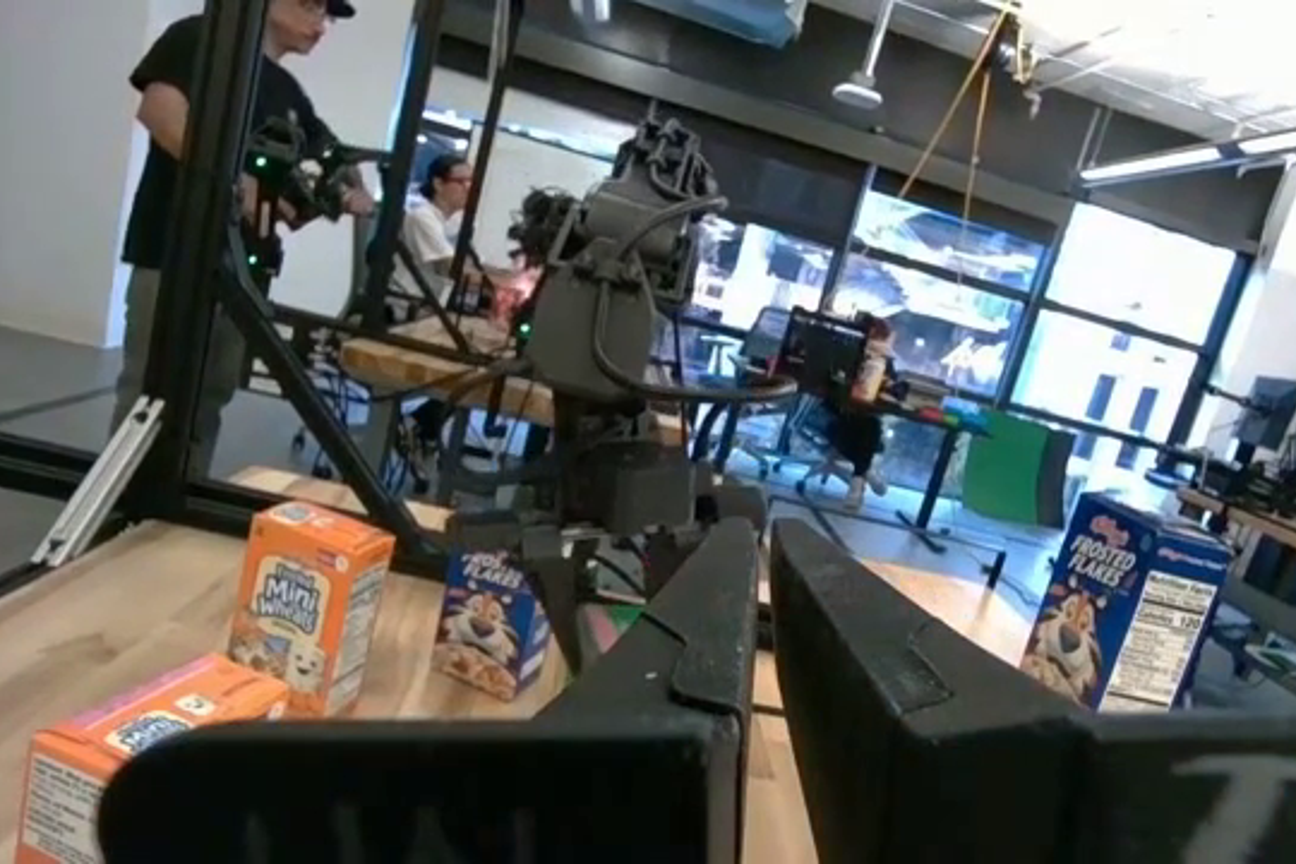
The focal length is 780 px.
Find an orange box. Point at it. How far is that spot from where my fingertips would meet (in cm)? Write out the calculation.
Where the fingertips would meet: at (779, 560), depth ≈ 10.9 cm
Orange box: at (315, 555), depth ≈ 46.0 cm
Ahead = object depth - fingertip depth = 46.0 - 10.9 = 35.1 cm
Right of the fingertips ≈ -24.1 cm
Down from the fingertips ≈ 5.7 cm
Distance = √(ahead² + right² + down²) = √(35.1² + (-24.1)² + 5.7²) = 43.0 cm
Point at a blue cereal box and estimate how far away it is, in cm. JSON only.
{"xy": [1126, 610], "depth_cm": 38.3}
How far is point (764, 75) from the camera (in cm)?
448.7
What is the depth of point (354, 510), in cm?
79.4
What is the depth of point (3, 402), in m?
2.964
